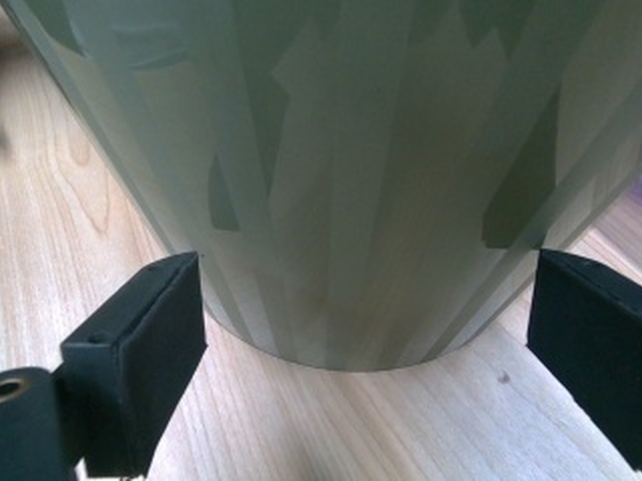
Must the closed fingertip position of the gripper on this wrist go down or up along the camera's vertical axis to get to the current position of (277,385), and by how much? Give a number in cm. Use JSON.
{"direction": "down", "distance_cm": 4.2}

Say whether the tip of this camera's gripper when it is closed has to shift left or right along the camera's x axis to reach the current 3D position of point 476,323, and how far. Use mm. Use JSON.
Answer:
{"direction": "right", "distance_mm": 40}

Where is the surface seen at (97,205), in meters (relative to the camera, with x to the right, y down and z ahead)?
(-0.103, -0.016, 0.200)

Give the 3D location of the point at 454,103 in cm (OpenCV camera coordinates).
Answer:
(2.0, -2.0, 6.4)

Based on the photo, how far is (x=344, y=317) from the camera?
0.12 meters

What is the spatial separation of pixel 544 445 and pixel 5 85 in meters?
0.33

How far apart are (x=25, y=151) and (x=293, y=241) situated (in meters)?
0.20

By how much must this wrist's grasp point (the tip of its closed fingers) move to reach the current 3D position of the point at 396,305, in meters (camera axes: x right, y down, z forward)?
(0.010, 0.008, 0.001)

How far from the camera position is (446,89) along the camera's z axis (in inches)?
2.43

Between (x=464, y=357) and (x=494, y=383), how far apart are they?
0.51 inches

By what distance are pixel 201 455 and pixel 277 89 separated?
11.9 cm

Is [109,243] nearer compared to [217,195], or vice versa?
[217,195]

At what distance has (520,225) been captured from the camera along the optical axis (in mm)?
84

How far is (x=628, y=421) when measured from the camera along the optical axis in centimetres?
6.7

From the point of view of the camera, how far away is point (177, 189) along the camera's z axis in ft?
0.30

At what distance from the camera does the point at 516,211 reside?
0.09 metres

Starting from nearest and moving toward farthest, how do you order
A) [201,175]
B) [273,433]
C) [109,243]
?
[201,175], [273,433], [109,243]

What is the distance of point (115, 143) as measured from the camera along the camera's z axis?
0.300 ft

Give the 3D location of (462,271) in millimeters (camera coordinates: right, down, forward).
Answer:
(34, 7, 103)

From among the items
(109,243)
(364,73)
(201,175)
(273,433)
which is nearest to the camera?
(364,73)

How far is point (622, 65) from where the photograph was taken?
6.1 cm

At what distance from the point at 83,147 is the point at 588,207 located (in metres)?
0.23

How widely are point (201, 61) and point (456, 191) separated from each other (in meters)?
0.05

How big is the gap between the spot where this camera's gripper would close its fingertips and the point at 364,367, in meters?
0.05

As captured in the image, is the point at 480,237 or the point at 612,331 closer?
the point at 612,331

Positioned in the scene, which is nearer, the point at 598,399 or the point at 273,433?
the point at 598,399

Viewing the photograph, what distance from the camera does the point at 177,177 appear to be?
8.8cm
